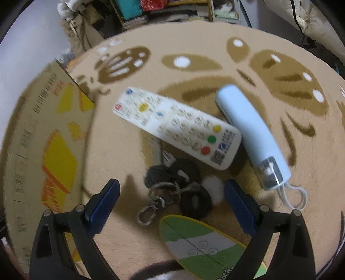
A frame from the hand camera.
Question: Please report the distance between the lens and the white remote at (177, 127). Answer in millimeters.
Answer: 123

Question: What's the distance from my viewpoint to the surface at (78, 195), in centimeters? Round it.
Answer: 13

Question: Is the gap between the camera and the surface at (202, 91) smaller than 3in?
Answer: No.

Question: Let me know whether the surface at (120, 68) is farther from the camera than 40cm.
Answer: No.

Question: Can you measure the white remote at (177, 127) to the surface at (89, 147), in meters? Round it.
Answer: 0.12

